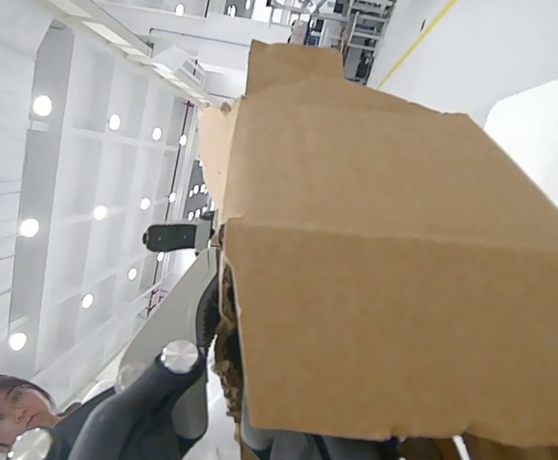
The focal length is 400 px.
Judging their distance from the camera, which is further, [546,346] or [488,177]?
[488,177]

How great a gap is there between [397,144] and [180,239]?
0.207 metres

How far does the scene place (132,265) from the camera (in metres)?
6.781

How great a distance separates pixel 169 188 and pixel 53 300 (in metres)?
3.110

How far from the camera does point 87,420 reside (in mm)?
71

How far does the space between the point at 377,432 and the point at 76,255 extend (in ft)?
19.902

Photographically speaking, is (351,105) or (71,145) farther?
(71,145)

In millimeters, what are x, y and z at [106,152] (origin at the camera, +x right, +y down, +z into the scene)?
(-2544, -1150, 5614)

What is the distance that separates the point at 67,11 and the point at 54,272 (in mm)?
3183

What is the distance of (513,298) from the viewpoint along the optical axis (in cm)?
7.0

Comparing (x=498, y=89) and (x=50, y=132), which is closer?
(x=498, y=89)

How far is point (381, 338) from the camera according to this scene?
2.68 inches

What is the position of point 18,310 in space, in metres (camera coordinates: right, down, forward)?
(-3.332, 1.021, 4.665)

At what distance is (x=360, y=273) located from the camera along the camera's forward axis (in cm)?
7.1

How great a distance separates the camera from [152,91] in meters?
6.417

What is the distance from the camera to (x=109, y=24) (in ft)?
14.512

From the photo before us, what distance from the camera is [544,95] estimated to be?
0.490 m

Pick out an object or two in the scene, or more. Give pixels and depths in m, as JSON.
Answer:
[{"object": "carton", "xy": [411, 291], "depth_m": 0.070}]
